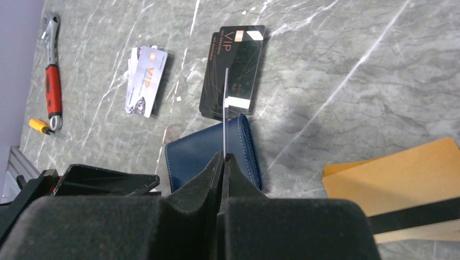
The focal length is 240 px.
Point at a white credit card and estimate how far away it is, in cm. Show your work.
Location: (147, 60)
Edge pixels: (133, 113), (151, 47)
Apparent size = √((151 - 133)² + (113 - 47)²) = 68 px
Physical size ≈ 9.0 cm
Depth = focal length · physical size / apparent size = 240 · 9.0 / 68 = 31.8 cm
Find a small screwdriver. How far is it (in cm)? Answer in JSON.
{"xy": [37, 124], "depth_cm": 49.0}
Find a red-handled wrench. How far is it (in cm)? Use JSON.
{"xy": [51, 21], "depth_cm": 47.7}
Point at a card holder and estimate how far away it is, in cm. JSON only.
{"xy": [189, 151], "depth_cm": 24.4}
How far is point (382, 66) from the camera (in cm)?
17.2
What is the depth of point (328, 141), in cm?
19.1
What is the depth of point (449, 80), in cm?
15.2
